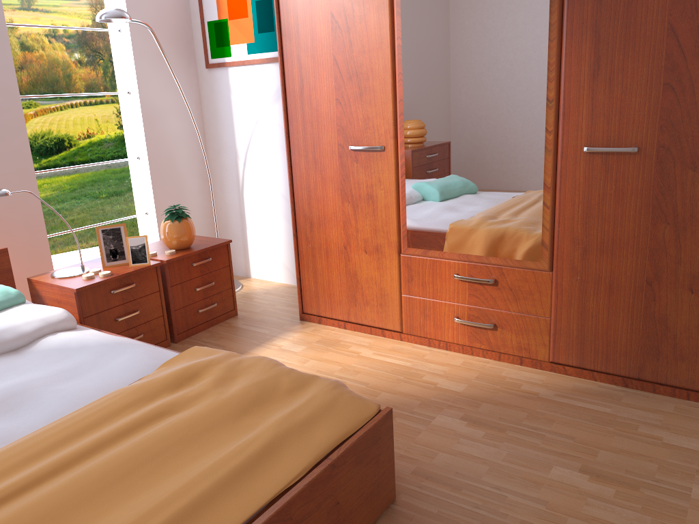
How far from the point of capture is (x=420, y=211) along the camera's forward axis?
2625mm

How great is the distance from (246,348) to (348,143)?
1.07m

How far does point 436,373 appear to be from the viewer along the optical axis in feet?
8.27

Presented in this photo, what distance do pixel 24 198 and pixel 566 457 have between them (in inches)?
106

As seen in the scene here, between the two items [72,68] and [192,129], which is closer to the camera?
[192,129]

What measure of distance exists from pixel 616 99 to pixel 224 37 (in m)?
2.37

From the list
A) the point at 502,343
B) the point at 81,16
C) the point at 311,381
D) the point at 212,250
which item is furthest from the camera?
the point at 81,16

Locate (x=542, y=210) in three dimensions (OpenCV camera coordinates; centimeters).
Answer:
(74, -20, 232)

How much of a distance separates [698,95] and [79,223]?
15.4 feet

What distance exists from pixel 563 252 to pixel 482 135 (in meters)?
0.55

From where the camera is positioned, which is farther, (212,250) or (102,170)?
(102,170)

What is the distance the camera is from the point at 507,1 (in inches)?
86.7

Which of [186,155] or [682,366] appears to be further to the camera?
[186,155]

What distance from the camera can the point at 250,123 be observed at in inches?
144

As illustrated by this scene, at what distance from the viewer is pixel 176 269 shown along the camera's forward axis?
2939mm

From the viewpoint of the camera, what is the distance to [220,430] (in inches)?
61.6

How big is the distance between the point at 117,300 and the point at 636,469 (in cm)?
213

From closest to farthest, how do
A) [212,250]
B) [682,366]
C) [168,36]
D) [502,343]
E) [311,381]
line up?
[311,381] → [682,366] → [502,343] → [212,250] → [168,36]

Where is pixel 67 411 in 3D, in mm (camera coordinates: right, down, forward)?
(-798, 423, 1715)

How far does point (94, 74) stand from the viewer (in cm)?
499

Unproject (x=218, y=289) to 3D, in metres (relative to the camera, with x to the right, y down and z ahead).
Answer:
(-0.69, 0.15, 3.19)

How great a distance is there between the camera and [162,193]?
3674 millimetres

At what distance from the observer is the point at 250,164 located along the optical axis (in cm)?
374
